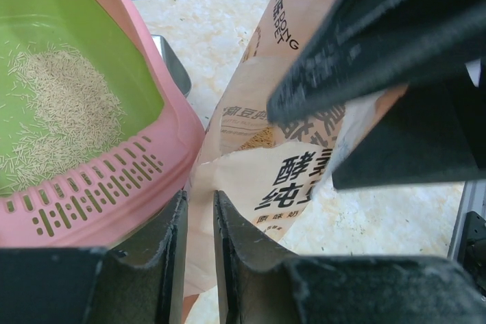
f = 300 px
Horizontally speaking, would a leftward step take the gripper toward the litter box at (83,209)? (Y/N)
Y.

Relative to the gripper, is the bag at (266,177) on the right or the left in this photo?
right

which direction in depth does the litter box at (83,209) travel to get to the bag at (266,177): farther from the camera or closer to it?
closer

